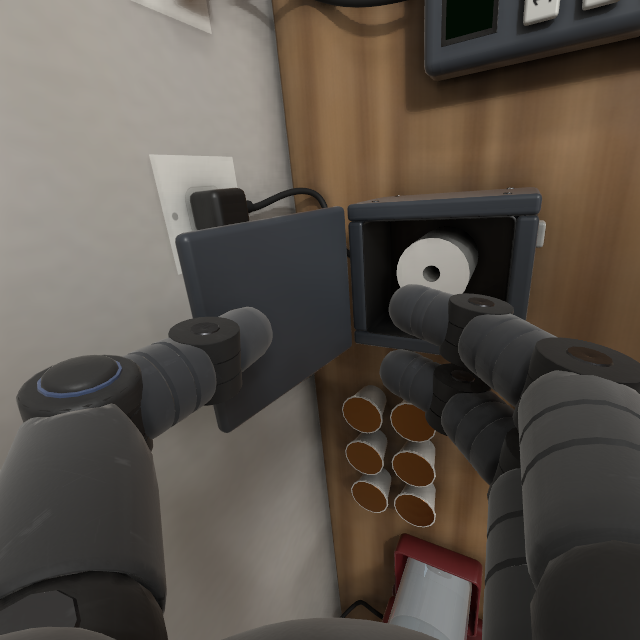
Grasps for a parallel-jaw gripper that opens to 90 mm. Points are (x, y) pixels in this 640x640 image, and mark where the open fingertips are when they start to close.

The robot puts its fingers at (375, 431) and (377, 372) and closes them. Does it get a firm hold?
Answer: No

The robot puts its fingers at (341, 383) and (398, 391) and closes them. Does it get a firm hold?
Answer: Yes

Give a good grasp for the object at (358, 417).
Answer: [[345, 384], [396, 418]]

